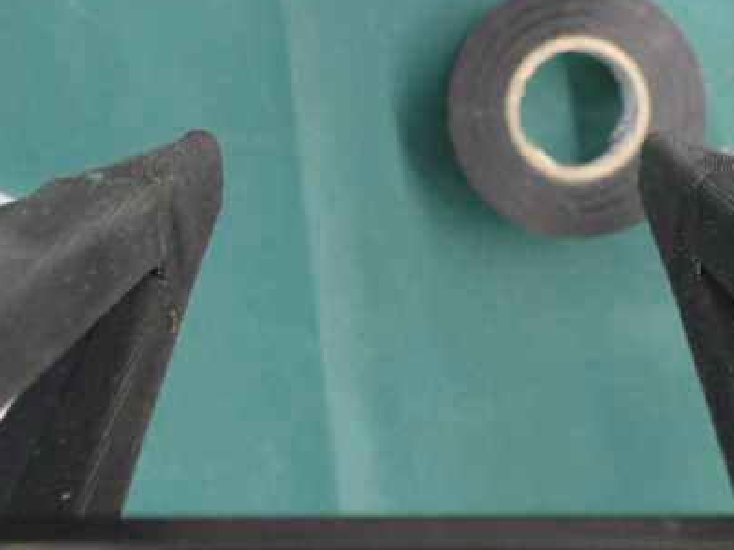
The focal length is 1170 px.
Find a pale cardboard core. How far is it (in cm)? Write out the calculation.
Pixel: (641, 94)
Opposite edges: (577, 35), (577, 183)
Size in pixels = 183 - 35 = 148 px
True size: about 3.8 cm
Distance = focal length * true size / size in pixels = 1170 * 3.8 / 148 = 30.0 cm
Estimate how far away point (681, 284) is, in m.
0.148
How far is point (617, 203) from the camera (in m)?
0.304
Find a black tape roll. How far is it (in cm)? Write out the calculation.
Pixel: (604, 21)
Opposite edges: (496, 208), (648, 0)
Size in pixels = sqrt((648 - 496)^2 + (208 - 0)^2) = 258 px
True size: about 6.7 cm
Distance = focal length * true size / size in pixels = 1170 * 6.7 / 258 = 30.4 cm
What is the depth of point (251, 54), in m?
0.317
